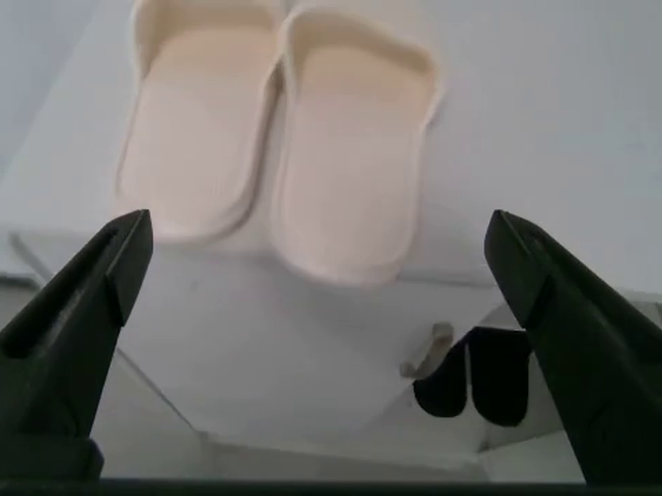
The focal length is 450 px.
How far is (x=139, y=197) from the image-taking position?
232 millimetres

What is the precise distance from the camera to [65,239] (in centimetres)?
20.7

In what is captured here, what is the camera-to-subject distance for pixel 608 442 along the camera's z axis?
0.274 ft

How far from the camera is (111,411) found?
0.74 meters

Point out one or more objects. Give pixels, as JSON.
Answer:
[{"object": "cream slippers", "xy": [352, 164]}]
